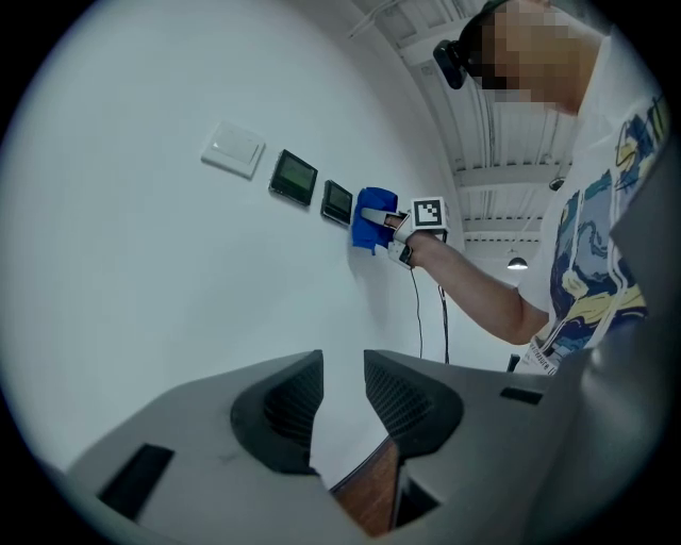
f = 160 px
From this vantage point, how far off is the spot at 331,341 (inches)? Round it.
about 15 in
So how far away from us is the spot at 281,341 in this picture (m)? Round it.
about 0.29 m
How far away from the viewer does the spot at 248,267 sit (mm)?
about 248 mm
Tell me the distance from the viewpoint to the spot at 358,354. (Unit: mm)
about 454 mm
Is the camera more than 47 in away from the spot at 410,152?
no
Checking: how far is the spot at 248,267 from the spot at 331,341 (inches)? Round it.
about 10 in
